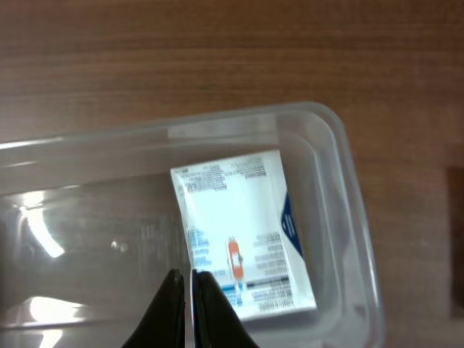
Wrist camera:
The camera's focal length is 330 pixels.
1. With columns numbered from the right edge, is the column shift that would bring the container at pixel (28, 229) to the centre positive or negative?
negative
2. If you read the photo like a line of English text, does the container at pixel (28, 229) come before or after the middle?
before
